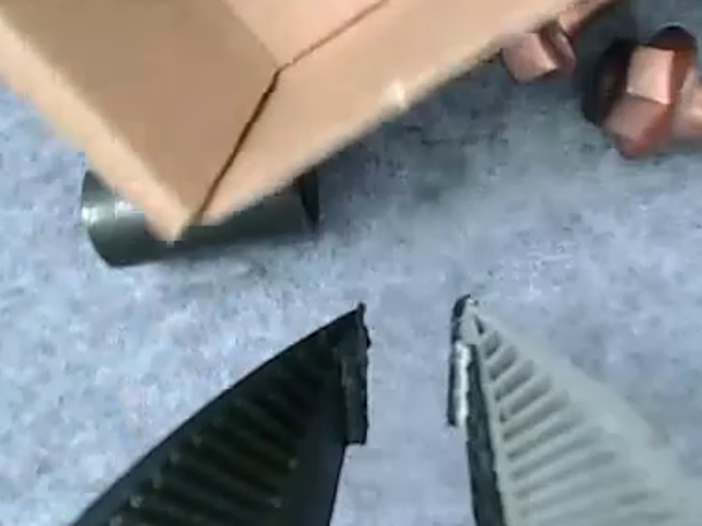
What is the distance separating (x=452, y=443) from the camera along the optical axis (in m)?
0.170

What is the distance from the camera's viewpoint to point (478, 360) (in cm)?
11.7

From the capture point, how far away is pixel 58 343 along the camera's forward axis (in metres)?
0.164

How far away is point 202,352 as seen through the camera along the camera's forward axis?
0.163 meters

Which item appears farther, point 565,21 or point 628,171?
point 628,171

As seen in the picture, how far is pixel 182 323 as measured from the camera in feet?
0.524

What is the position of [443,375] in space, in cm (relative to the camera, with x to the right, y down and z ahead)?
(1.8, 2.1, 16.1)

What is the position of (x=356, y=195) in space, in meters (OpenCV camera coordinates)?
(0.001, -0.012, 0.143)

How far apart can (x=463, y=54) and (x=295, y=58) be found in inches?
2.16

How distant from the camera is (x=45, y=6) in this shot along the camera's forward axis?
0.282 feet

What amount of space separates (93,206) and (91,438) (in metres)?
0.064

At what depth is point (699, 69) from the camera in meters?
0.122

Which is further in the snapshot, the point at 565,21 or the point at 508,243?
the point at 508,243

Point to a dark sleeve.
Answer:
(199,223)

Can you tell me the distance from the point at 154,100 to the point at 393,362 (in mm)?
82

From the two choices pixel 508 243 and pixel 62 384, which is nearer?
pixel 508 243

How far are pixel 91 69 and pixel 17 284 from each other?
0.082 metres

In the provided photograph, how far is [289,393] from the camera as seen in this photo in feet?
0.374
